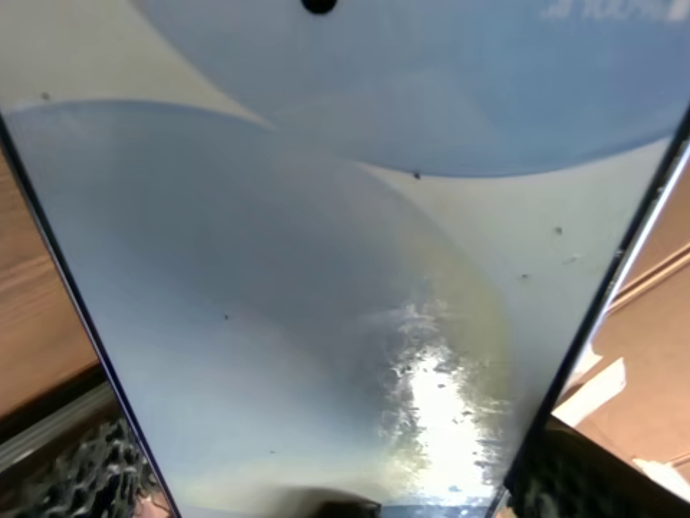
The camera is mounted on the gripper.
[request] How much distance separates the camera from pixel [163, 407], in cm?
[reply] I'd estimate 8.6 centimeters.
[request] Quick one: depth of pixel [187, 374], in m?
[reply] Close to 0.082 meters.
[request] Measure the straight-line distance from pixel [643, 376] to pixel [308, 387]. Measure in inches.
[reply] approx 39.9 inches
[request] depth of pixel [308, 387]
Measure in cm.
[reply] Around 8.2 centimeters.
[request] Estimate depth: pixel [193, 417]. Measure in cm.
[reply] About 8.8 centimeters.
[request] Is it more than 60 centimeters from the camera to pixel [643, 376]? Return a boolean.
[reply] true
